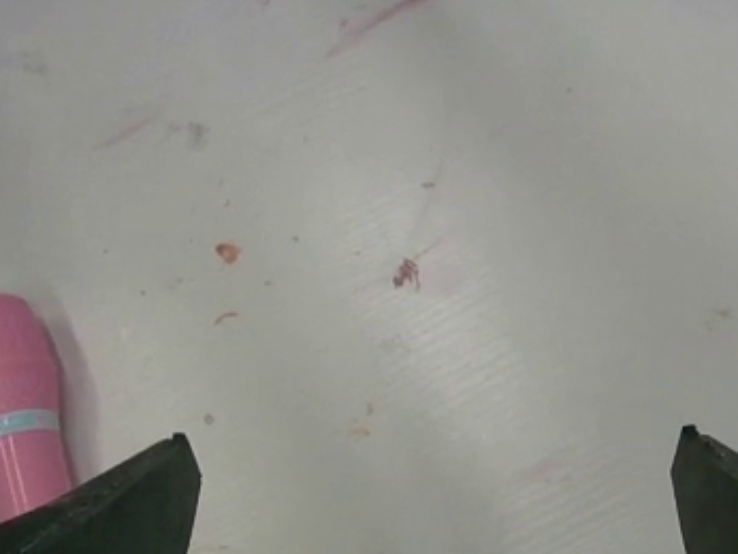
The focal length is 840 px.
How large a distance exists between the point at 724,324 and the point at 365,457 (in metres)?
0.179

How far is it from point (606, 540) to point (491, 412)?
7.7 centimetres

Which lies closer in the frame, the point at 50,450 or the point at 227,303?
the point at 50,450

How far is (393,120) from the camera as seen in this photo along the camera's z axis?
0.450 metres

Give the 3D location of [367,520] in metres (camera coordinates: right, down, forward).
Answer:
(0.000, 0.110, 0.373)

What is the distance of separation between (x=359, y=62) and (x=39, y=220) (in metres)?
0.188

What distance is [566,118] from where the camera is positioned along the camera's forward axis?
0.434 m

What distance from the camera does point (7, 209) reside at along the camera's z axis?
1.537ft

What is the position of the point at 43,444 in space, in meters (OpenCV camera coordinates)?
(-0.143, 0.075, 0.383)

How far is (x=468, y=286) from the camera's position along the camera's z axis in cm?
40.8

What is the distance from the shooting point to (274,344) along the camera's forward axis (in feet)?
1.357

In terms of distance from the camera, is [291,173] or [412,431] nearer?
[412,431]

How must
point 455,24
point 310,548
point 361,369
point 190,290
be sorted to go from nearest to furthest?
point 310,548
point 361,369
point 190,290
point 455,24

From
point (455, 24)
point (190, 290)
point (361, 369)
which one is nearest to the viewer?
point (361, 369)

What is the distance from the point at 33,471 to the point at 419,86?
26.6 centimetres

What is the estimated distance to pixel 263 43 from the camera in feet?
1.582

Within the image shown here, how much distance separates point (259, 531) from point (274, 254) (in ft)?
0.448

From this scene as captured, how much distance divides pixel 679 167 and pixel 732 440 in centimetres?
14.0

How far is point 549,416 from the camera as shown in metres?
0.377

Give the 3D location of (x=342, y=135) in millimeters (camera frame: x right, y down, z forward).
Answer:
(-13, -74, 452)

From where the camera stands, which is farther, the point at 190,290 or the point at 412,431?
the point at 190,290

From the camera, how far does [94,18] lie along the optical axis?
1.667 feet

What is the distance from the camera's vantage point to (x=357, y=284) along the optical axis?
1.371 feet
